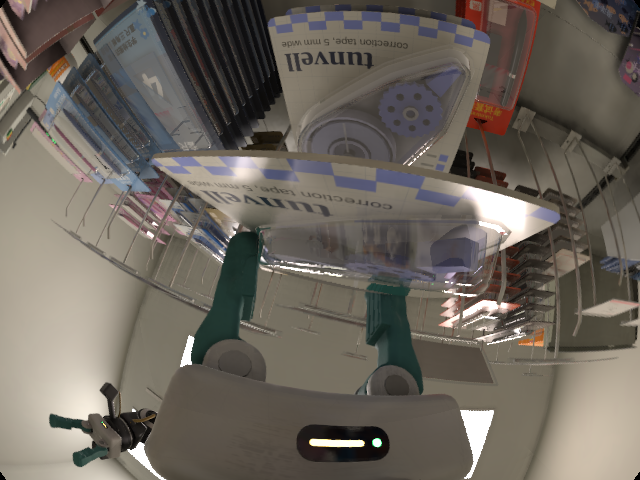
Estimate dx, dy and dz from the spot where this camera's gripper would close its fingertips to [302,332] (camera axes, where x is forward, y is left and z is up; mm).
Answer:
(1412, 118, -615)

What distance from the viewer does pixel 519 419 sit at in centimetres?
94.9

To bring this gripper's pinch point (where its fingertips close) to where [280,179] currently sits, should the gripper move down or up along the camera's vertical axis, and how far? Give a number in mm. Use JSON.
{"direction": "up", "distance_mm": 27}

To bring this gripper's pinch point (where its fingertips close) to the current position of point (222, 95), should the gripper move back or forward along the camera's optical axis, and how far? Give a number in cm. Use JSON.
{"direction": "forward", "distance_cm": 6.9}

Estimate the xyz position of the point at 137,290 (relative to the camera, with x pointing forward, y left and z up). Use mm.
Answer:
(1731, 1702, -471)

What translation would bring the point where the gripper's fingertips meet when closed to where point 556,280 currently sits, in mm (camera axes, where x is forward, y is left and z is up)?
(35, -246, -27)

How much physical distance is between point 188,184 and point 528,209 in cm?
8.3

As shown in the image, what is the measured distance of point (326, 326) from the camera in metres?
1.532

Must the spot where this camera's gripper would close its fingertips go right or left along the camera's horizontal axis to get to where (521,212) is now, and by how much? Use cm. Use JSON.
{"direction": "right", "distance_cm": 3.8}

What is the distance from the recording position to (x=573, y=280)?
40.3 cm

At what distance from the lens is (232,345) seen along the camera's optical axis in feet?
0.201

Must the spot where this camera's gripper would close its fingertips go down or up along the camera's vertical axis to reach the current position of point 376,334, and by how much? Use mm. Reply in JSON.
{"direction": "down", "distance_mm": 25}

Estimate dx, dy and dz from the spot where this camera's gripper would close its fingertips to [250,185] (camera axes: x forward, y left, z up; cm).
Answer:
(-6.8, 1.5, 2.8)

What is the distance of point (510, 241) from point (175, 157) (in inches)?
3.24

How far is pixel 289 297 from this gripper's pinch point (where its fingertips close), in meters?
1.598

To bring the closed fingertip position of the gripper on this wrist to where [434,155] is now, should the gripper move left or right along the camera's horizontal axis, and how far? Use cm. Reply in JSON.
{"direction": "right", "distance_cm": 6.6}

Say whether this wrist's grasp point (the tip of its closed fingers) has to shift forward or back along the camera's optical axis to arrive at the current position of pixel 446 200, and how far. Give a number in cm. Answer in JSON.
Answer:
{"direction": "back", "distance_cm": 8.4}

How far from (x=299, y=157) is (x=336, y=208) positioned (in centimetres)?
2.1

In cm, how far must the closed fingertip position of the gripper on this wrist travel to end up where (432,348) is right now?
15.5

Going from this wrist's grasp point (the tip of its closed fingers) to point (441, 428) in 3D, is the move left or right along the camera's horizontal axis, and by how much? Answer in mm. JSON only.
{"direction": "right", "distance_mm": 30}
